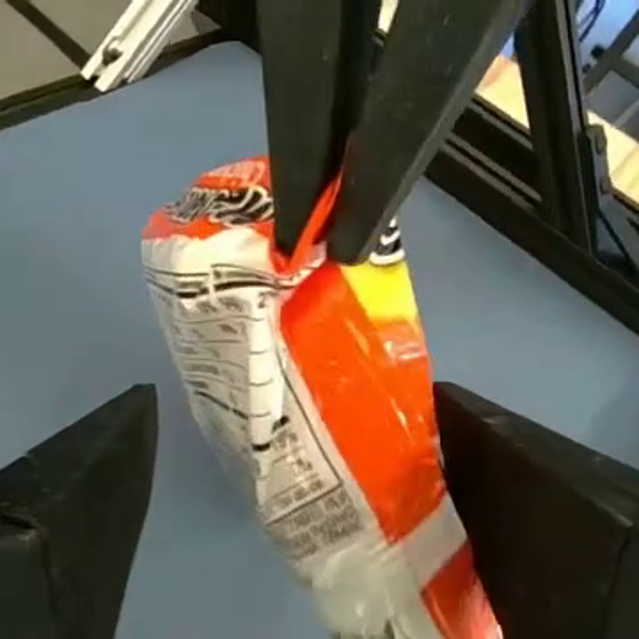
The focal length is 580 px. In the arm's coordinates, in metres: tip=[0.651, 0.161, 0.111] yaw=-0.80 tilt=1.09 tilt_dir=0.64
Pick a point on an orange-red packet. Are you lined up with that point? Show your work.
Orange-red packet: at (371, 426)
Going straight down, the gripper lands at: (306, 418)
Offset right in the picture ≈ 0.000 m
Offset up in the picture ≈ -0.016 m
Picture right, in the arm's axes = (cos(yaw), sin(yaw)) = (cos(-0.80), sin(-0.80)) = (0.697, -0.717)
Picture up, in the arm's axes = (-sin(yaw), cos(yaw)) = (0.717, 0.697)
Move = offset right * picture right + offset up * picture up = 0.000 * (0.697, -0.717) + (-0.016) * (0.717, 0.697) = (-0.011, -0.011) m
New position = tip + move = (0.651, 0.161) + (-0.011, -0.011) = (0.640, 0.150) m
Length of the move = sqrt((-0.011)^2 + (-0.011)^2) = 0.016 m
Lined up (within 0.02 m)? 0.016 < 0.02, so yes
